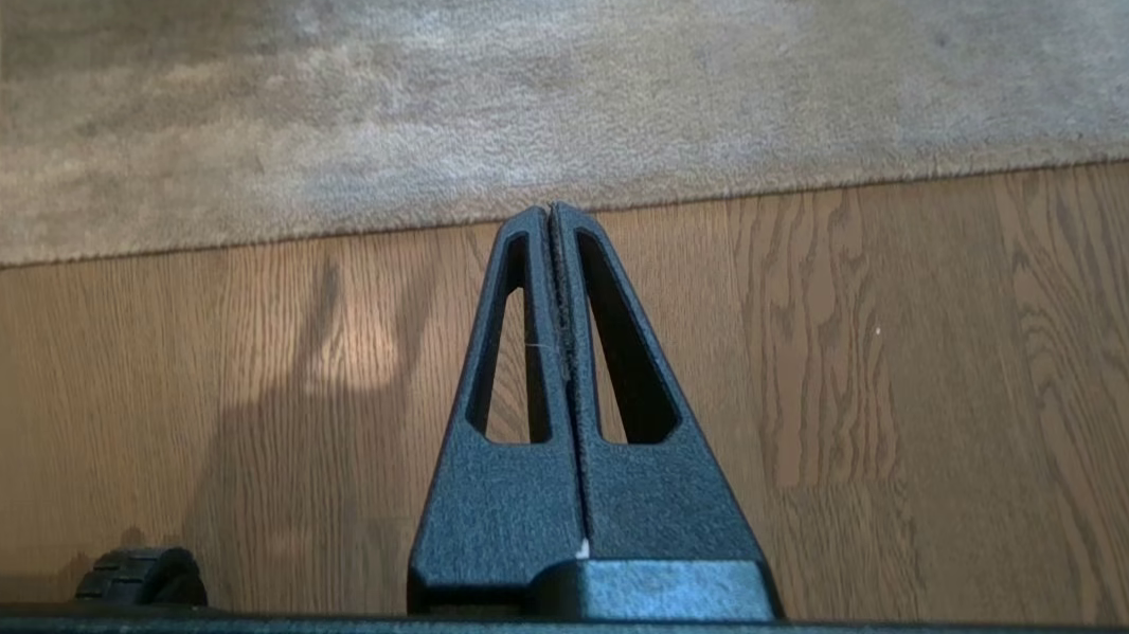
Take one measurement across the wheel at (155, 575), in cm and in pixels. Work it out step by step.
Physical size ≈ 9.4 cm
Edge pixels: (86, 574), (200, 577)
Apparent size = √((200 − 86)² + (577 − 574)²) = 114 px
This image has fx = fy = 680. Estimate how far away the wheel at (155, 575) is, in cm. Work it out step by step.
Distance = focal length × physical size ÷ apparent size = 680 × 9.4 ÷ 114 = 56.1 cm
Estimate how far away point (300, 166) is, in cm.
67.8
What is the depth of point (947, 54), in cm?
66.2
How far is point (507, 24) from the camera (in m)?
0.687
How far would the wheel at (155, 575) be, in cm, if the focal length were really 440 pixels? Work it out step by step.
Distance = focal length × physical size ÷ apparent size = 440 × 9.4 ÷ 114 = 36.3 cm
